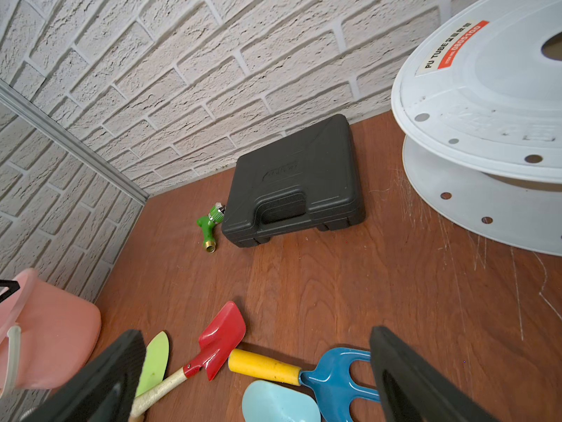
**Which of these two is further from the camera: point [477, 30], point [185, 19]?**
The farther one is point [185, 19].

**Tell me: point [496, 315] or point [184, 185], which is nearer the camera?**
Point [496, 315] is the nearer one.

**Please compute the straight-line distance between point [185, 19] and point [302, 268]. Answer in inches.**
Somewhere around 17.6 inches.

**I need to know which is nearer the camera, point [450, 286] or point [302, 255].**
Point [450, 286], I think.

**Can you measure point [450, 286] to point [496, 315]? Answer in inches.**
Close to 1.5 inches.

